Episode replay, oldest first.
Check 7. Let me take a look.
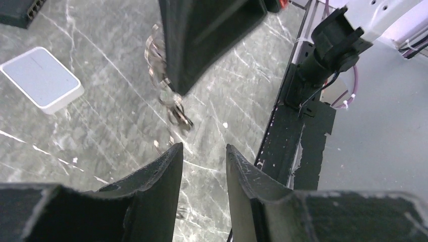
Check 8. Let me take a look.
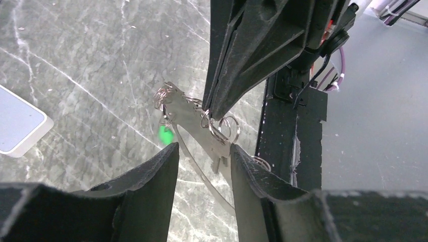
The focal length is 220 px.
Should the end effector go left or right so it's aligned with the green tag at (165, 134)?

Left

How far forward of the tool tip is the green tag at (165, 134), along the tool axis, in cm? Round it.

12 centimetres

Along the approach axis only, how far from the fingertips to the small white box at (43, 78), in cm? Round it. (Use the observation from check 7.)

18 centimetres

